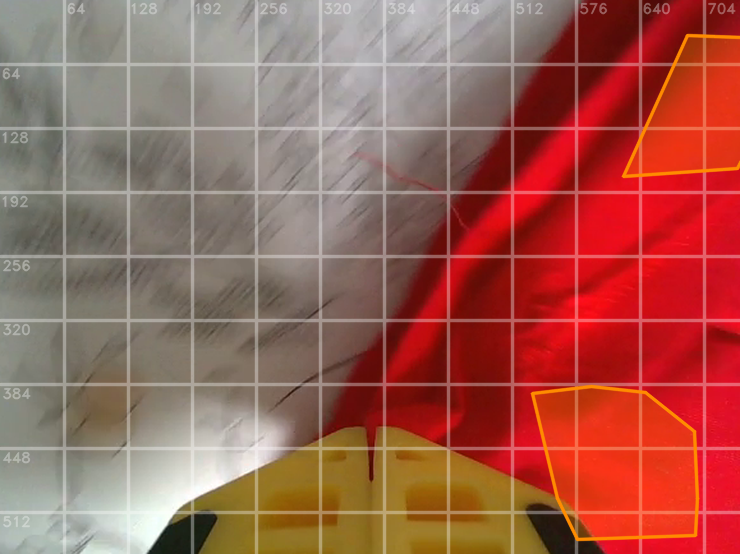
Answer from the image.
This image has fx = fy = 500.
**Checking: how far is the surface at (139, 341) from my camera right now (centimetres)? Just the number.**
9.7

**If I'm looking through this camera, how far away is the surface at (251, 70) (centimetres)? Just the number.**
10.0

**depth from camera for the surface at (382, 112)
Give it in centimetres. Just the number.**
11.6

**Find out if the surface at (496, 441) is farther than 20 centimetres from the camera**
No.

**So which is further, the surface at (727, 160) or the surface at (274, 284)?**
surface at (727, 160)

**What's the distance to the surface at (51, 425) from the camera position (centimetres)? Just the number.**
9.1

